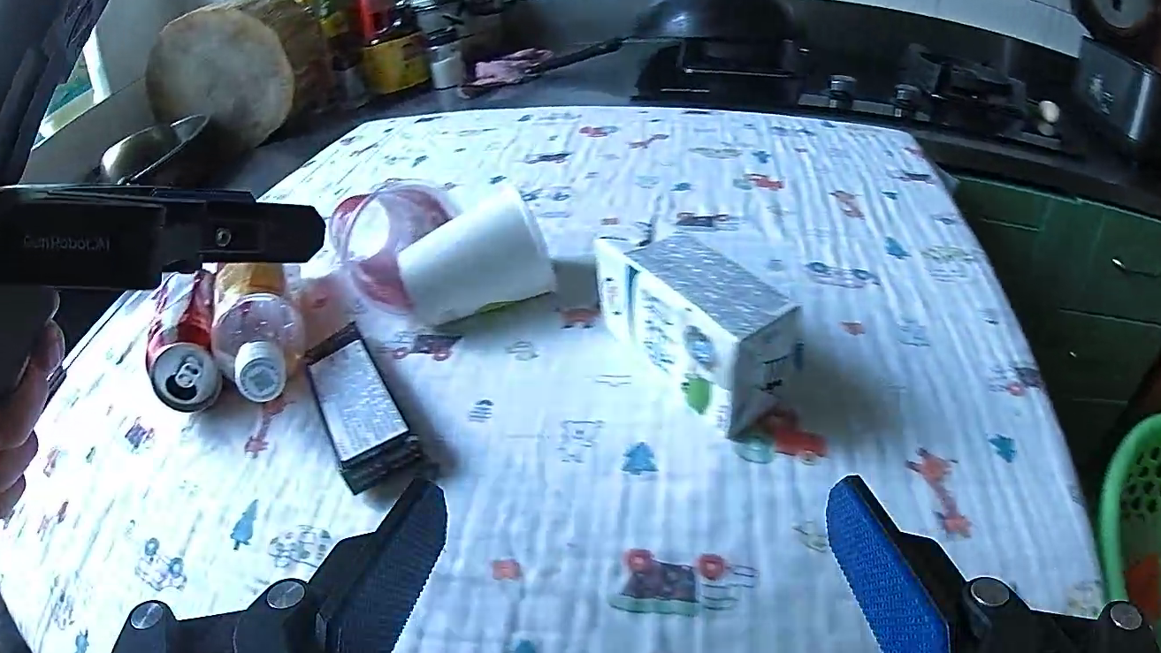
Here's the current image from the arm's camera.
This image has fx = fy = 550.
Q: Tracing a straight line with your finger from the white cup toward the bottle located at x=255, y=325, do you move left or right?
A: Left.
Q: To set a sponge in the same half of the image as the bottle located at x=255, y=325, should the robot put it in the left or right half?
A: Left.
